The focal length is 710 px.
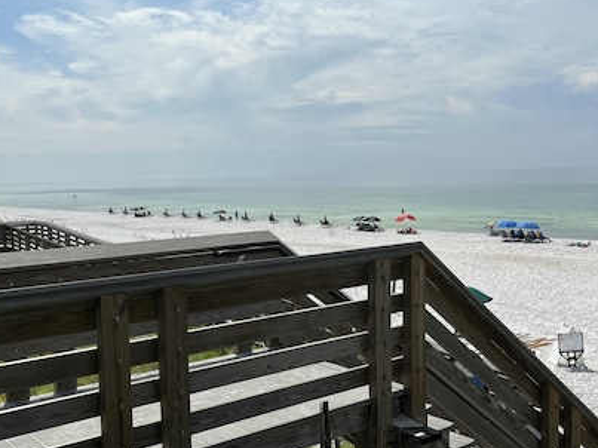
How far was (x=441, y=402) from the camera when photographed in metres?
5.11

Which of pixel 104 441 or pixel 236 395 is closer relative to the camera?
pixel 104 441

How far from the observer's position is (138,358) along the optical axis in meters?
3.57

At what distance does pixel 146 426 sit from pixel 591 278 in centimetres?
3097

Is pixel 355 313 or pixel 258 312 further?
pixel 258 312

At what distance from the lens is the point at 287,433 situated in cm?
432

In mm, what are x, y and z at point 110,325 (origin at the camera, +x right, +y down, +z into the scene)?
(-893, 485, 3402)

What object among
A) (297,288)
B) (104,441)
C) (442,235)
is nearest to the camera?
(104,441)

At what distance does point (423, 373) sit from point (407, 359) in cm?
18

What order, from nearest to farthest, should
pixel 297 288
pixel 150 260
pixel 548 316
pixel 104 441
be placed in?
pixel 104 441, pixel 297 288, pixel 150 260, pixel 548 316

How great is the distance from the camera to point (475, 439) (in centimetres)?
537

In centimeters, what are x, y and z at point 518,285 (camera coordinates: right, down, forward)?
(921, 259, 2943)

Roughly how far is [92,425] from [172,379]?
3.85 feet

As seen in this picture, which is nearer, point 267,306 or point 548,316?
point 267,306

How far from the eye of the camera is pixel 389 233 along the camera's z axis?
59.9 m

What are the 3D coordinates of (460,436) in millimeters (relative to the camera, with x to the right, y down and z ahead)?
(1276, 1679, 5505)

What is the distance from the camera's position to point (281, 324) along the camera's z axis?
422cm

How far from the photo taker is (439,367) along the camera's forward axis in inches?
204

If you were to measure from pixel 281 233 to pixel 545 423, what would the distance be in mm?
54272

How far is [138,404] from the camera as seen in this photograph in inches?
141

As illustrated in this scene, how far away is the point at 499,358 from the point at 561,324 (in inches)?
703

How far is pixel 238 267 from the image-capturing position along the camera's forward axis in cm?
383

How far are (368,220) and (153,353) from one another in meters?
60.5
